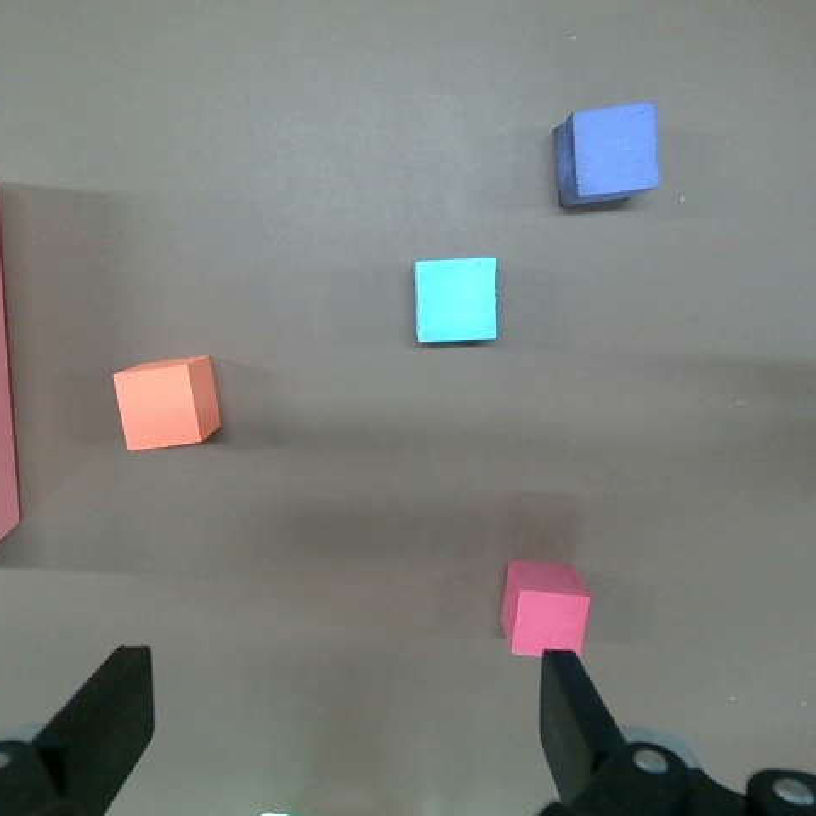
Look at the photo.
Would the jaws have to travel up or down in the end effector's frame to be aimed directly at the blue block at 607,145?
up
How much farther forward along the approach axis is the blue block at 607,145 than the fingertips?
12.7 in
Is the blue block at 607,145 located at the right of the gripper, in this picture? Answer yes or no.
yes
